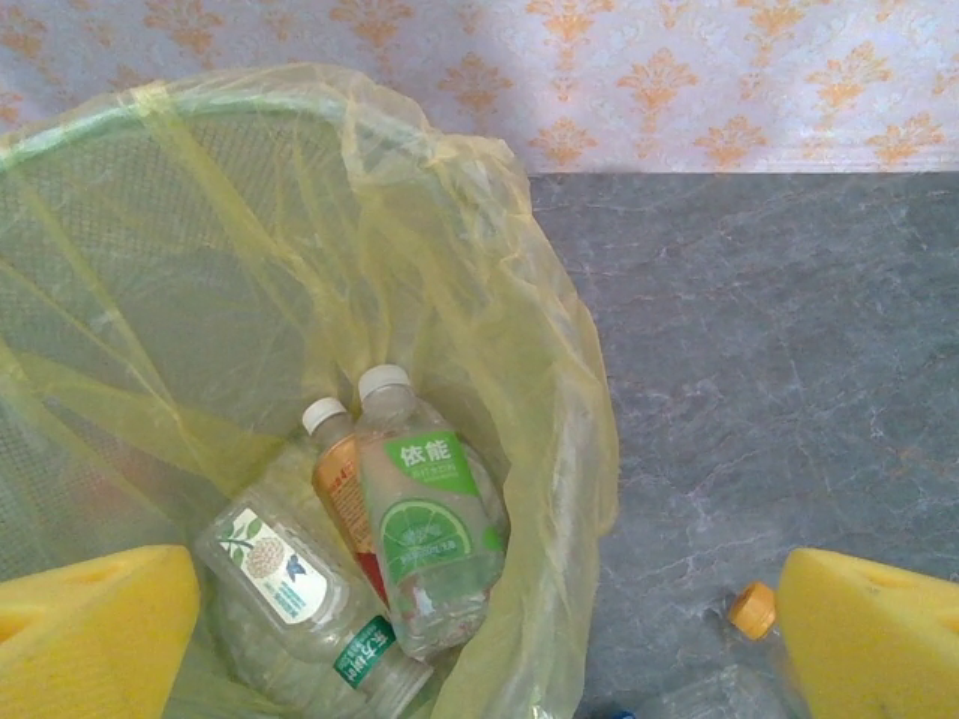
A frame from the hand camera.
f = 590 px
**If the camera were rotated 180 degrees about its viewing axis, would the white cap at (322,414) appear to the right of the gripper?
a. yes
b. no**
a

**From the camera's view, which way should the gripper move to get away from the white cap at (322,414): left or right?
a. left
b. right**
b

